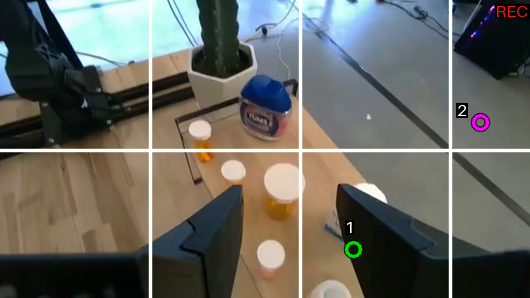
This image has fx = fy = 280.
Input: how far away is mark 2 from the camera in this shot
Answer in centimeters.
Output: 185.5
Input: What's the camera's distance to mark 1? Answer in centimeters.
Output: 9.1
